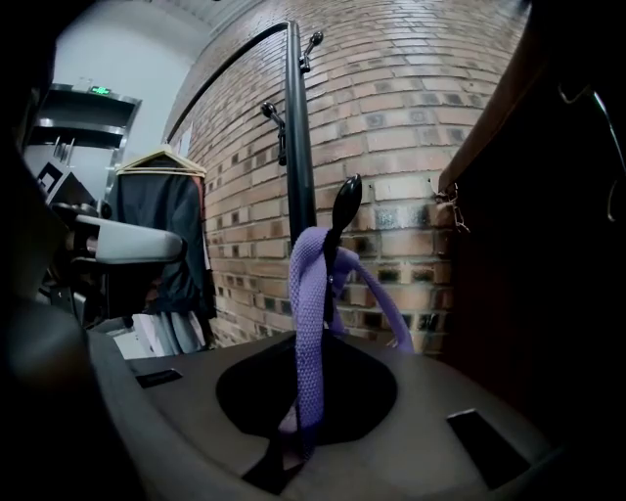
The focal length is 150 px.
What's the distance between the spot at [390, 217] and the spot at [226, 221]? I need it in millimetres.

571 millimeters.

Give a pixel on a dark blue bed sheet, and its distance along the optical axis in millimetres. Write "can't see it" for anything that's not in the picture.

can't see it

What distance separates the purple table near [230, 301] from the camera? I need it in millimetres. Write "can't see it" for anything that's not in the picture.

can't see it

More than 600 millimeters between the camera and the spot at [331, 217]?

No.

